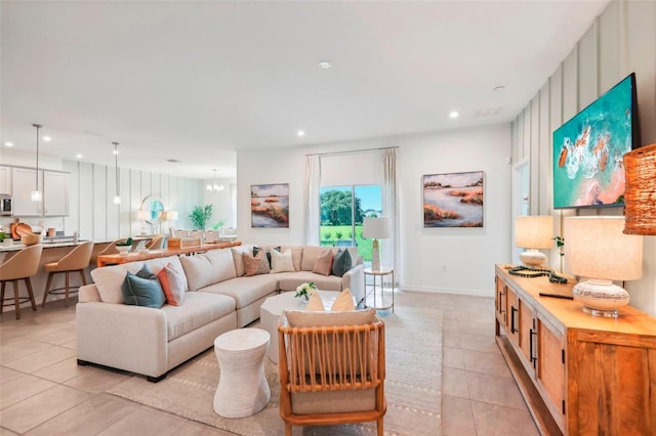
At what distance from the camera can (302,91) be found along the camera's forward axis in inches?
144

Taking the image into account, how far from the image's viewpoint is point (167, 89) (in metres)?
3.58

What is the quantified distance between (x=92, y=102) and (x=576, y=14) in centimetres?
522

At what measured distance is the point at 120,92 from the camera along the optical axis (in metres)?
3.64

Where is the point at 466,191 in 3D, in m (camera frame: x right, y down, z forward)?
(2.40, -0.45, 5.24)

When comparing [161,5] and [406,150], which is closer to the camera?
[161,5]

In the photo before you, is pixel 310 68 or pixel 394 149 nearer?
pixel 310 68

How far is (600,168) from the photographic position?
86.7 inches

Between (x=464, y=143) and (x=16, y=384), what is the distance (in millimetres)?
6265

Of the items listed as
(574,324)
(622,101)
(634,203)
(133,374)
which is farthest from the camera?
(133,374)

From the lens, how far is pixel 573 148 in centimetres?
257

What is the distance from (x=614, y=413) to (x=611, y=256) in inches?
29.8

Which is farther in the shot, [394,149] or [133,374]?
[394,149]

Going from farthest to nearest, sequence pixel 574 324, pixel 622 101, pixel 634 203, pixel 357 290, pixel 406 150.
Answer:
pixel 406 150, pixel 357 290, pixel 622 101, pixel 574 324, pixel 634 203

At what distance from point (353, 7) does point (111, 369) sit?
363cm

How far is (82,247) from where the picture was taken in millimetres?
4695

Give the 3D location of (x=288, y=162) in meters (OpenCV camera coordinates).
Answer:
(-0.86, -1.21, 6.59)

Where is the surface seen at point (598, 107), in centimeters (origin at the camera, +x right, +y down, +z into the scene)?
(196, -80, 220)

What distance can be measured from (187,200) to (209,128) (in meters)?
6.77

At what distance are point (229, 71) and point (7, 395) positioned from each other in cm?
336

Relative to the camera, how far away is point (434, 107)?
427cm

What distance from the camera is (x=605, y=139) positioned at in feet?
6.98

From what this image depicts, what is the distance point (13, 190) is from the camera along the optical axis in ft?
20.8
